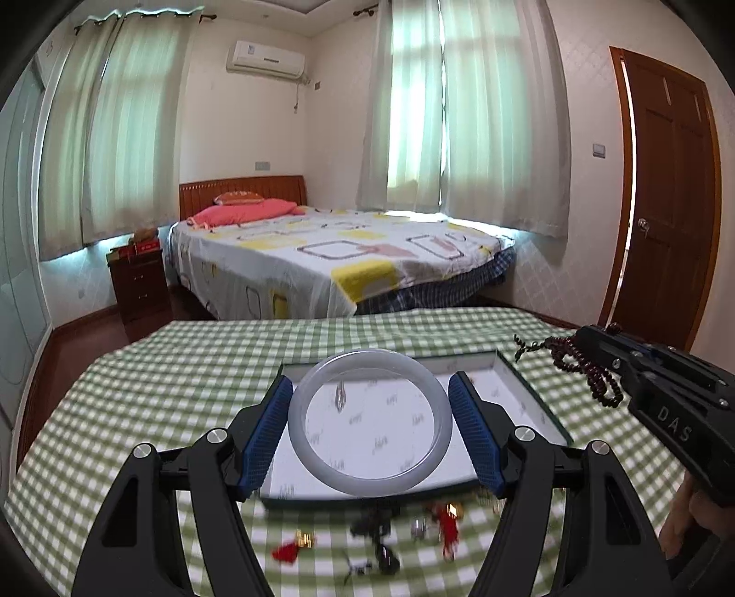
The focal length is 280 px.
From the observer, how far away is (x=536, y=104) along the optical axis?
3.770ft

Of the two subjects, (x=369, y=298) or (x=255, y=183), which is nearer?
(x=369, y=298)

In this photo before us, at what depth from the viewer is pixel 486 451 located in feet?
0.237

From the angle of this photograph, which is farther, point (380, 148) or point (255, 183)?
point (255, 183)

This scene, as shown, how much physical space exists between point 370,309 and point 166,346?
0.508 meters

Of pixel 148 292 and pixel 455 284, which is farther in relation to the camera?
pixel 148 292

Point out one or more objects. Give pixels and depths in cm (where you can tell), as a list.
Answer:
- pale bangle (370,478)
- table (138,391): 32.1 cm
- tray (528,391): 32.8 cm

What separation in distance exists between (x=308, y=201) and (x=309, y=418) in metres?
2.872

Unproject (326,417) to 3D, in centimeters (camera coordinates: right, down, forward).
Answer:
(-5.6, 13.5, 32.8)

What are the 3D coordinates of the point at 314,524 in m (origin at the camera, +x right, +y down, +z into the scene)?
(-0.051, 0.196, 0.196)

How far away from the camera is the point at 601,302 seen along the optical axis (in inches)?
52.99

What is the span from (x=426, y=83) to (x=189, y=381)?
86.67 inches

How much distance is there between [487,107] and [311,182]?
6.407 feet

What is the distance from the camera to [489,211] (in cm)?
160.0

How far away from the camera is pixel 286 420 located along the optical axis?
10.4 centimetres

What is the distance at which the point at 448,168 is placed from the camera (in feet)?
5.675

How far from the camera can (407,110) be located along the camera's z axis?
5.650 ft

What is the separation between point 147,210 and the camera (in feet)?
5.315
